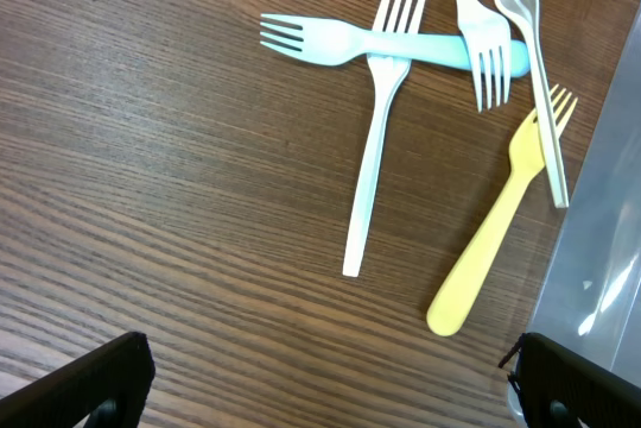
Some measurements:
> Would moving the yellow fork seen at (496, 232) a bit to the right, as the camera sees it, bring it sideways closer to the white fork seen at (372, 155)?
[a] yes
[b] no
b
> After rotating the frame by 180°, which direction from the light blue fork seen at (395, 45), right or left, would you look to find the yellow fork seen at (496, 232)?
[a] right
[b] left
b
